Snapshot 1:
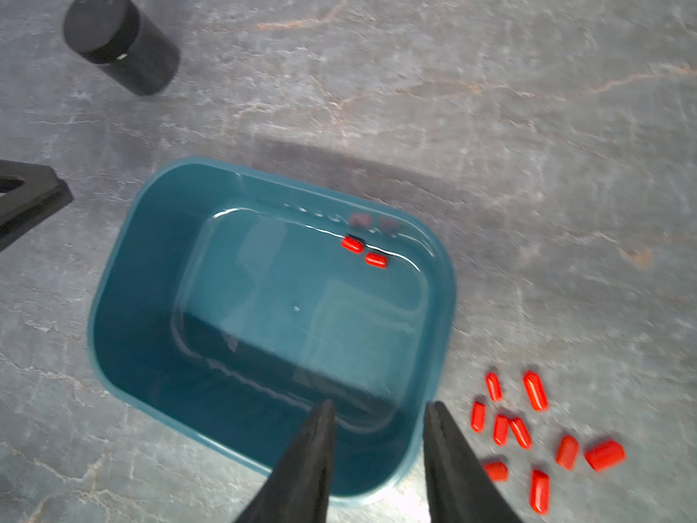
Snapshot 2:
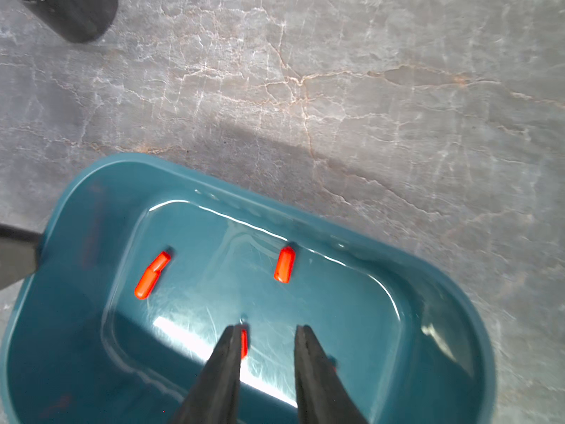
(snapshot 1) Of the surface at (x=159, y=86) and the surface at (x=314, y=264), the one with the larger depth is the surface at (x=159, y=86).
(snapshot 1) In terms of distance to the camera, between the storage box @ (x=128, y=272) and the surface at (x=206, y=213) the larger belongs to the surface at (x=206, y=213).
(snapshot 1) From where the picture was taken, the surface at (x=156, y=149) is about 0.32 m away.
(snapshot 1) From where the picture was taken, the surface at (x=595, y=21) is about 0.23 m away.
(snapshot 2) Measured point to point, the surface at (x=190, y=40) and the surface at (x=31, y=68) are 0.16 m apart.
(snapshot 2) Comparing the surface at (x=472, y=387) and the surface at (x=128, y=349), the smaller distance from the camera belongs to the surface at (x=472, y=387).
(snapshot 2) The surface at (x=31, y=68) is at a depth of 0.21 m.
